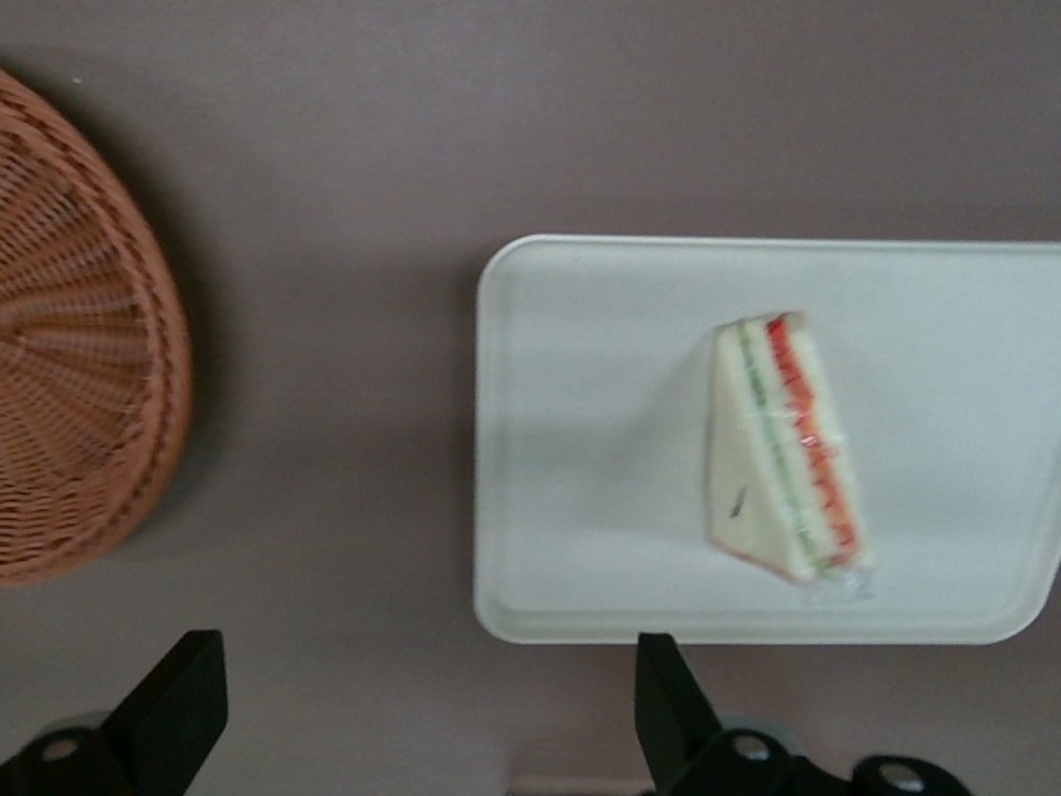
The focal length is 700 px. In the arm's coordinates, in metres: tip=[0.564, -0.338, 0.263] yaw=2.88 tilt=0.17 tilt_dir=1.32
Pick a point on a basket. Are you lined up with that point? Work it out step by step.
Basket: pixel (47, 356)
Going straight down, the gripper lands at: (463, 360)
Offset right in the picture ≈ -0.231 m
Offset up in the picture ≈ 0.009 m
Picture right, in the arm's axes = (cos(yaw), sin(yaw)) = (cos(2.88), sin(2.88)) = (-0.966, 0.259)
Picture up, in the arm's axes = (-sin(yaw), cos(yaw)) = (-0.259, -0.966)
Move = offset right × picture right + offset up × picture up = -0.231 × (-0.966, 0.259) + 0.009 × (-0.259, -0.966) = (0.221, -0.069) m
Target = tip + move = (0.564, -0.338) + (0.221, -0.069) = (0.785, -0.407) m
Distance to move = √(0.221² + (-0.069)²) = 0.232 m
Lined up (within 0.02 m)? 0.232 ≥ 0.02, so no
